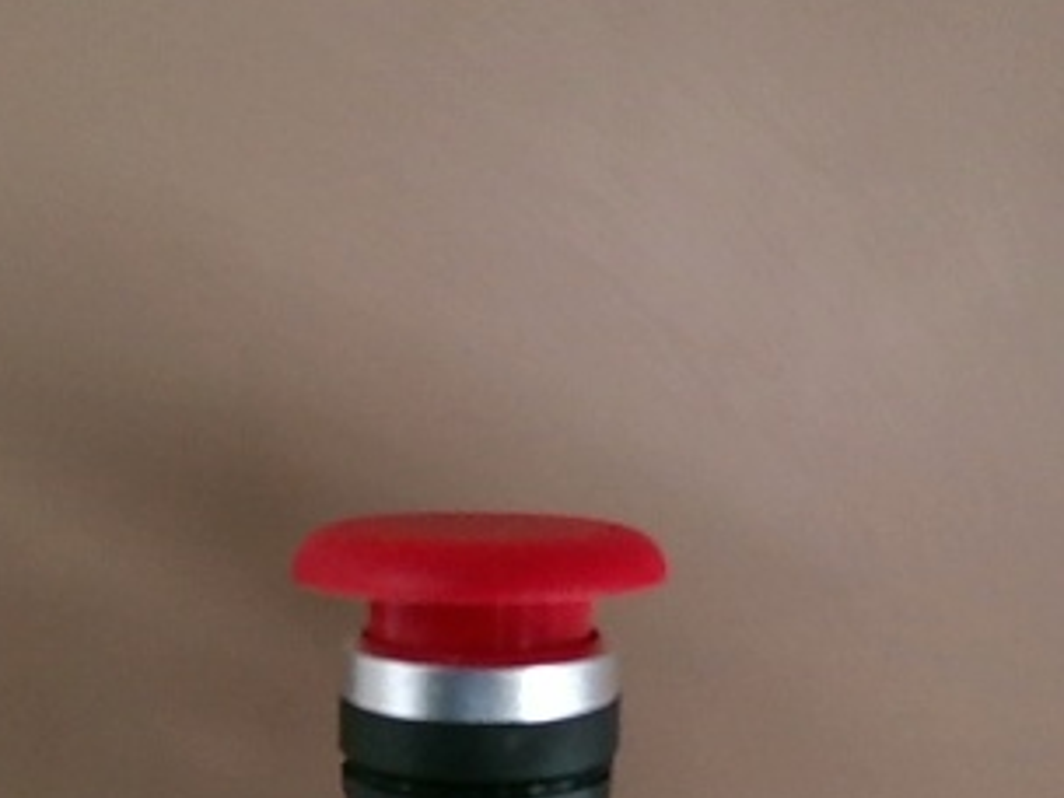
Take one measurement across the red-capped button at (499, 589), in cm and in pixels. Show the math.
Physical size ≈ 3.6 cm
Endpoints: (316, 589), (638, 589)
Apparent size = 638 - 316 = 322 px
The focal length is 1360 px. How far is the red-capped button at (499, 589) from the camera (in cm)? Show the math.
Distance from the camera = focal length * physical size / apparent size = 1360 * 3.6 / 322 = 15.2 cm
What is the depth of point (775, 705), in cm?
33.8
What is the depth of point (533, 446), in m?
0.326
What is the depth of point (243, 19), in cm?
31.0
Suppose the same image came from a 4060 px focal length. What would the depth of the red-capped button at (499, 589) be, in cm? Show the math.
Distance from the camera = focal length * physical size / apparent size = 4060 * 3.6 / 322 = 45.4 cm
